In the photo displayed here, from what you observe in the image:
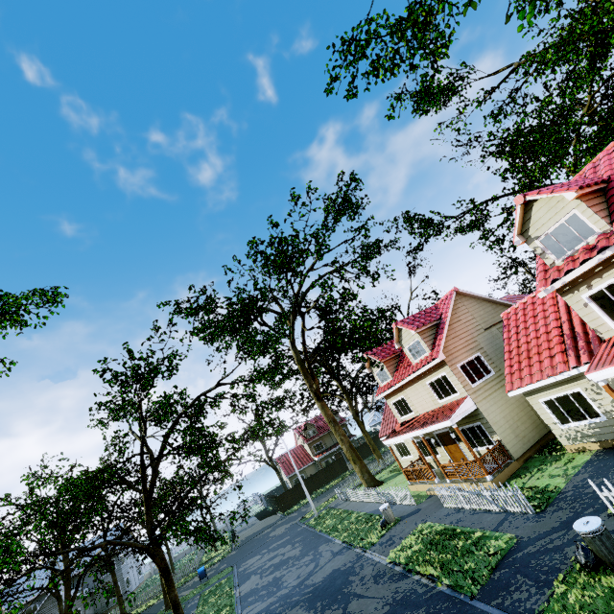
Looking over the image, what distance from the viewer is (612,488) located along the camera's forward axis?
859 cm

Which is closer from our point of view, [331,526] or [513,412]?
[513,412]

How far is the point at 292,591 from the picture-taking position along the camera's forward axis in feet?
54.0

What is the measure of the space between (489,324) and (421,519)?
39.0 ft

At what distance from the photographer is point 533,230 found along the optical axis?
37.2ft

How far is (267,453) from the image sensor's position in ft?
160

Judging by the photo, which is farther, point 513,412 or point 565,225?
point 513,412

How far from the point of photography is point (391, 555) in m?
14.2

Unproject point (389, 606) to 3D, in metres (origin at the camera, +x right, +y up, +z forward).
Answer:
(2.91, -10.53, 10.78)

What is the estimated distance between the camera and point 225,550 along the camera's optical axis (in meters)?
39.5

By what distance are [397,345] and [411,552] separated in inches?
419

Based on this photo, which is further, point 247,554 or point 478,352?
point 247,554

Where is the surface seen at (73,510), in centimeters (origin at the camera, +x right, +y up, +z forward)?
(-1115, -973, 1466)

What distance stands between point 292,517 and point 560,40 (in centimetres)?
4565

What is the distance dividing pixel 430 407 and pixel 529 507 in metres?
8.08

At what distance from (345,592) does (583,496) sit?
1018 centimetres

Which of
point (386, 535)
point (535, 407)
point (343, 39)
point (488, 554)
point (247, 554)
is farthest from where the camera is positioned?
point (247, 554)

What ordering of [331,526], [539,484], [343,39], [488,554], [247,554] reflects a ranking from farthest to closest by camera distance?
[247,554], [331,526], [539,484], [343,39], [488,554]

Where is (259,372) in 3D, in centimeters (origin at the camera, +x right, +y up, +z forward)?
(-255, -352, 1645)

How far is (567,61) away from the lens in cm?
1678

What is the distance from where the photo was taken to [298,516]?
34.6m

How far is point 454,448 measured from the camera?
18.9 m

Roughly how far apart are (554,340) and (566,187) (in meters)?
6.65
